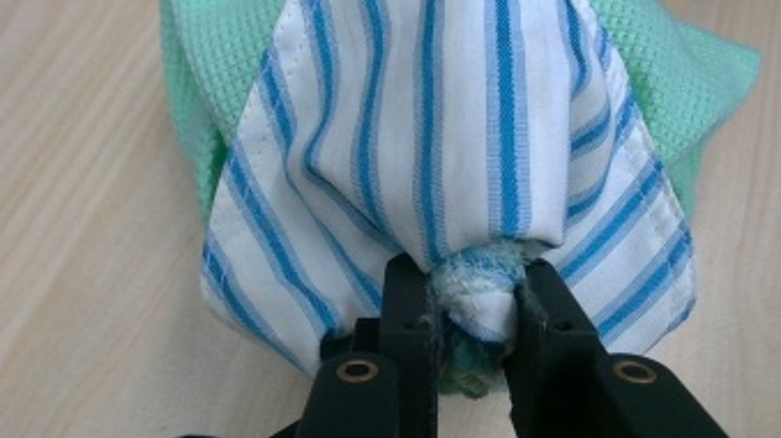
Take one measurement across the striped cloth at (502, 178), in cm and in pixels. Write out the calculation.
True span ≈ 8.8 cm
Edge pixels: (222, 178), (664, 178)
Span in pixels = 664 − 222 = 442 px
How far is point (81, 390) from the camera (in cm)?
14.1
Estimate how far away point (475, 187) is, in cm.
8.4
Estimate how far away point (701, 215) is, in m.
0.175
